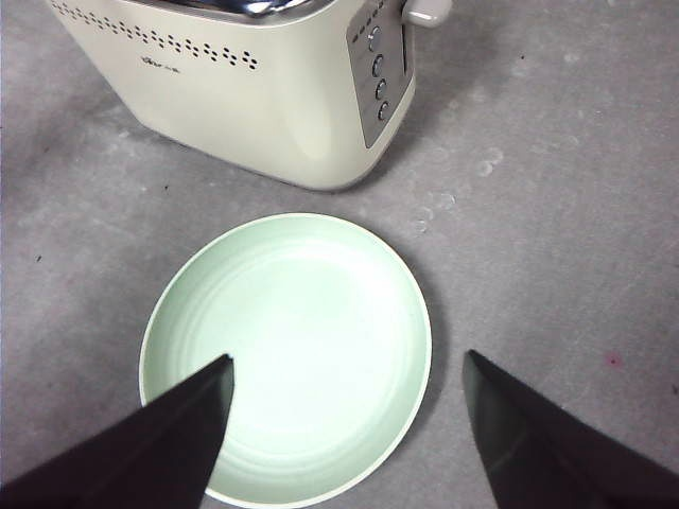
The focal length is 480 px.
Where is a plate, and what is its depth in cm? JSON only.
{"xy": [285, 356], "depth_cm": 34.2}
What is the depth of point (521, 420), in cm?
8.8
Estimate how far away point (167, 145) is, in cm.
45.4
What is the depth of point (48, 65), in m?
0.536
